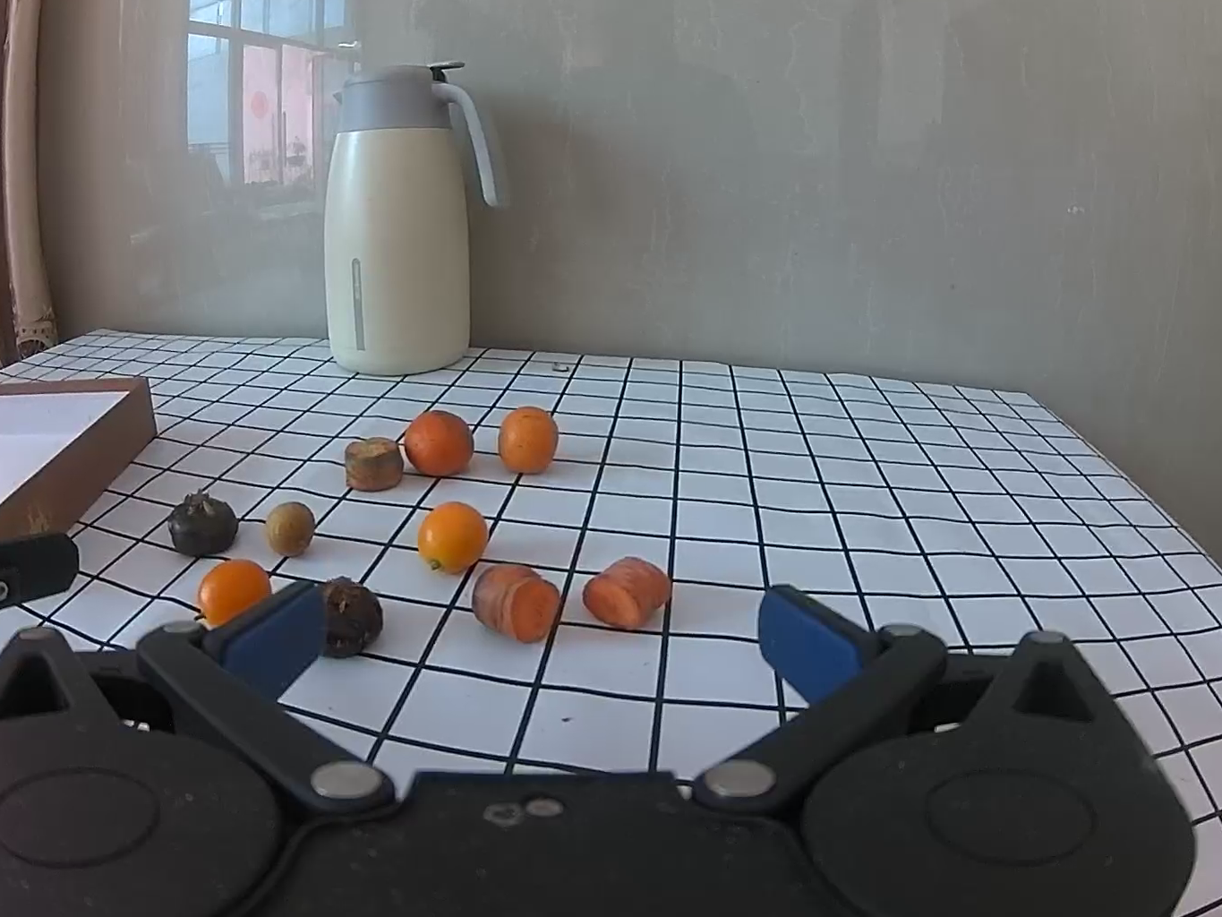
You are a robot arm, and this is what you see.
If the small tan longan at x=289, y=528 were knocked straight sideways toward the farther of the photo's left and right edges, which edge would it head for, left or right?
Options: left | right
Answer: right
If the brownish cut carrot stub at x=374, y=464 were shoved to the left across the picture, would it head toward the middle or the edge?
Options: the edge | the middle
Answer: the edge
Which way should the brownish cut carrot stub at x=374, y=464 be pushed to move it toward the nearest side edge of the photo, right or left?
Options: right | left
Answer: left
